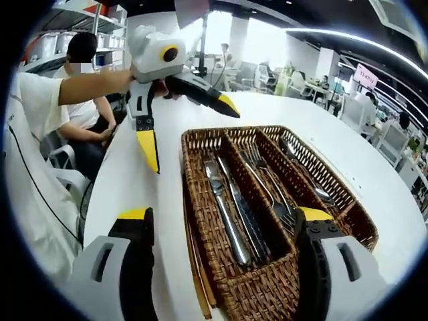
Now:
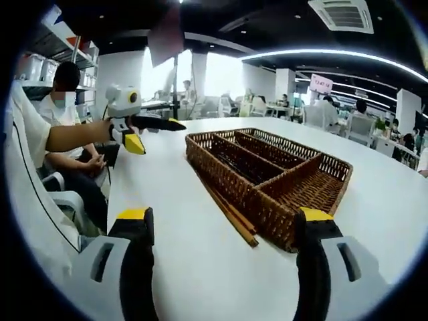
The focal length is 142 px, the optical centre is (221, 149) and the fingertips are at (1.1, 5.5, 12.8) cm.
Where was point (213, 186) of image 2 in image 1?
[190, 219]
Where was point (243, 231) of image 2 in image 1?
[202, 302]
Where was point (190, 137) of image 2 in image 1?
[189, 134]
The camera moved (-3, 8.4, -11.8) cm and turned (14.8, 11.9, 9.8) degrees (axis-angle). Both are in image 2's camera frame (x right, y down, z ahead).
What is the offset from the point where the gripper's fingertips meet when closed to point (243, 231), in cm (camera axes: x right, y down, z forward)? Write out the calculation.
In image 1: (202, 302)
Lens distortion: too large to triangulate
Estimated depth ≈ 15.2 cm
Right of the camera ≈ 2.7 cm
Down from the camera ≈ 10.1 cm
Offset = (right, down, depth) - fingertips = (2.7, 10.1, 15.2) - (1.1, 5.5, 12.8) = (1.6, 4.6, 2.4) cm
Between the fingers? no
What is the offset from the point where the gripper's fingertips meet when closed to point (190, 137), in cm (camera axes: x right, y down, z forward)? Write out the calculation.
In image 1: (189, 134)
Lens distortion: small
With the camera's turn undone = (189, 134) rotated by (-14.8, -11.9, -9.8) degrees = (156, 180)
Shift in y = 180 - 137 = 43 px
Pixels from centre = 180 - 149 = 31 px
Depth = (focal length × move down - pixels from centre × move ahead) / shift = (142 × 8.4 - 31 × (-11.8)) / 43 = (1192.8 - (-365.8)) / 43 = 1558.6 / 43 = 36.2 cm
Right of the camera ≈ -8.1 cm
Down from the camera ≈ -3.1 cm
Offset = (right, down, depth) - fingertips = (-8.1, -3.1, 36.2) - (1.1, 5.5, 12.8) = (-9.2, -8.6, 23.4) cm
Between the fingers? no
